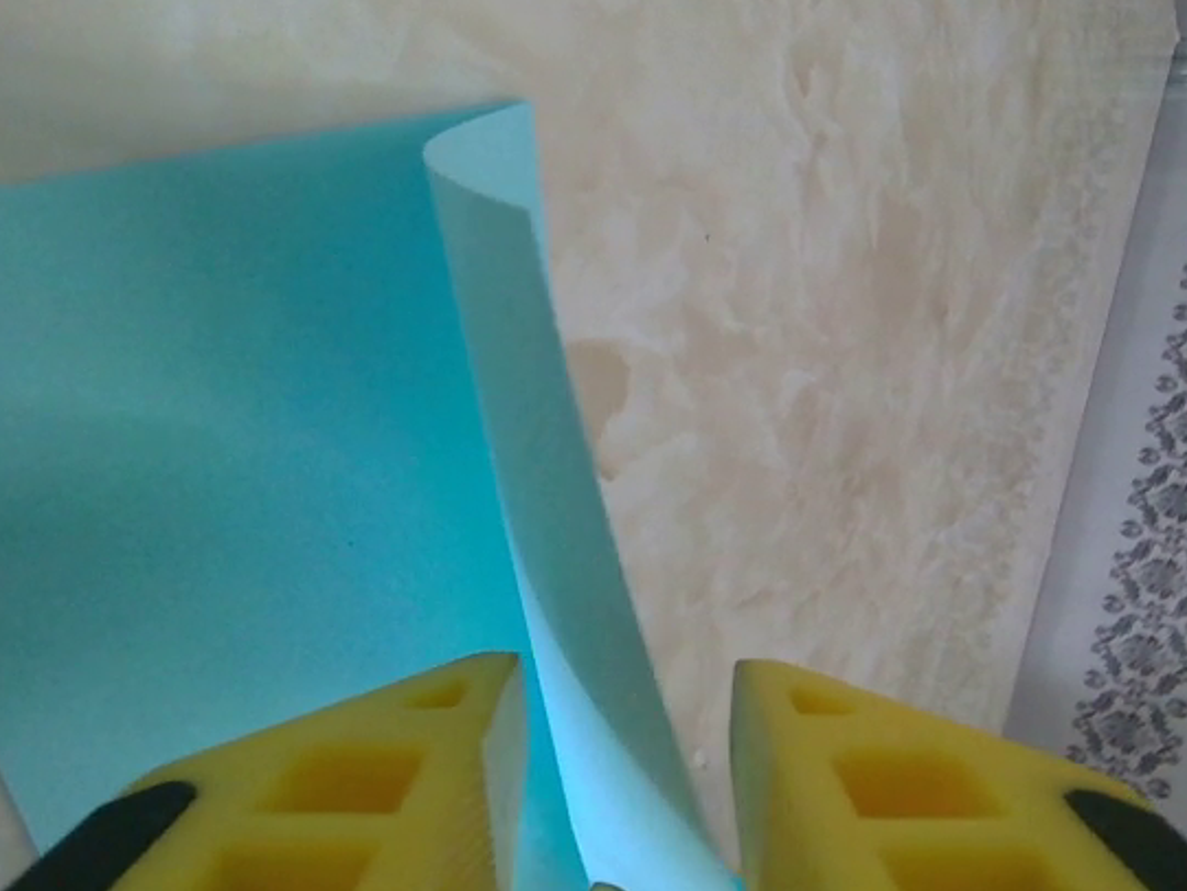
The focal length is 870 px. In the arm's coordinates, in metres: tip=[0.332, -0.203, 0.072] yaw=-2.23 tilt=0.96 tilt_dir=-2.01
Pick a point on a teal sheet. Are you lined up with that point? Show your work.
Teal sheet: at (264, 470)
Where the gripper would land if it went straight down: (317, 558)
Error right in the image ~ -0.006 m
Error up in the image ~ 0.016 m
Image right, in the arm's axes = (cos(yaw), sin(yaw)) = (cos(-2.23), sin(-2.23)) = (-0.612, -0.790)
Image up, in the arm's axes = (-sin(yaw), cos(yaw)) = (0.790, -0.612)
Move = error right * image right + error up * image up = -0.006 * (-0.612, -0.790) + 0.016 * (0.790, -0.612) = (0.016, -0.005) m
Goal = tip + move = (0.332, -0.203) + (0.016, -0.005) = (0.348, -0.208) m
Length of the move = sqrt(0.016**2 + (-0.005)**2) = 0.017 m
Lined up (within 0.02 m)? 0.017 < 0.02, so yes
